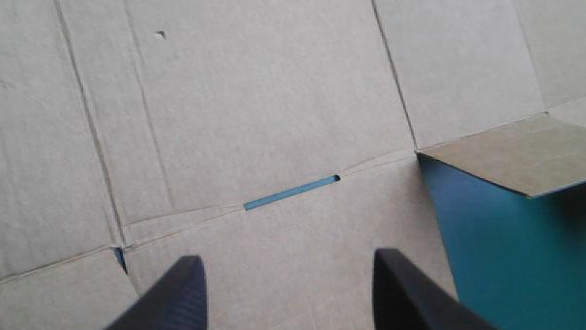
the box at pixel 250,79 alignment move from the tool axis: Left: 0.018 m; up: 0.023 m
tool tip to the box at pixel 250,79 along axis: 0.152 m
